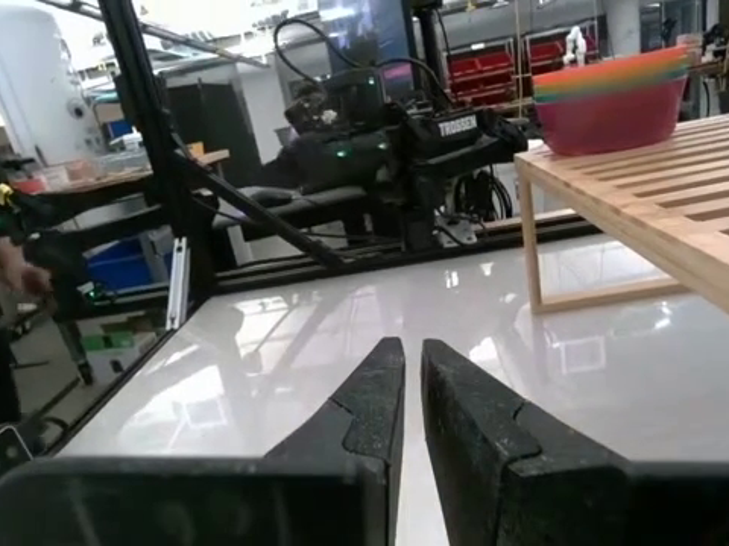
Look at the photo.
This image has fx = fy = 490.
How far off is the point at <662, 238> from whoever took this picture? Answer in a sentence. The depth is 19.9 cm.
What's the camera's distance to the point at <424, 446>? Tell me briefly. 35.9 cm from the camera.
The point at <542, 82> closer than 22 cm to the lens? No
